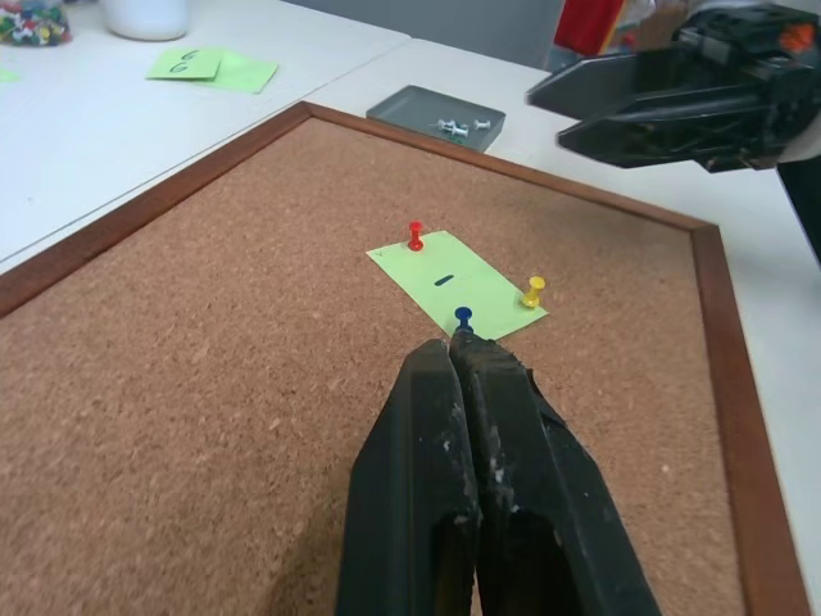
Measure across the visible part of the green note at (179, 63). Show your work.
Actual size: about 5.1 cm
Endpoints: (155, 63), (220, 63)
Size in pixels = 220 - 155 = 65 px
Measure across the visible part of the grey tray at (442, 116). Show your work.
Actual size: about 9.8 cm
Endpoints: (385, 99), (498, 133)
Size in pixels = sqrt((498 - 385)^2 + (133 - 99)^2) = 118 px
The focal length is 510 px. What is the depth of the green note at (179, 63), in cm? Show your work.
Distance = focal length * actual size / size in pixels = 510 * 5.1 / 65 = 40.0 cm
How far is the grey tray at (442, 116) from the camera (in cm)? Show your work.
Distance = focal length * actual size / size in pixels = 510 * 9.8 / 118 = 42.4 cm
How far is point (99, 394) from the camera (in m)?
0.162
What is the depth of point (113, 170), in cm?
27.9
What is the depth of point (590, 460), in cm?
6.7
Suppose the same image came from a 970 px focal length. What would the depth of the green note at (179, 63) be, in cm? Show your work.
Distance = focal length * actual size / size in pixels = 970 * 5.1 / 65 = 76.1 cm
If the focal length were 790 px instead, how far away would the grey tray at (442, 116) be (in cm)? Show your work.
Distance = focal length * actual size / size in pixels = 790 * 9.8 / 118 = 65.6 cm
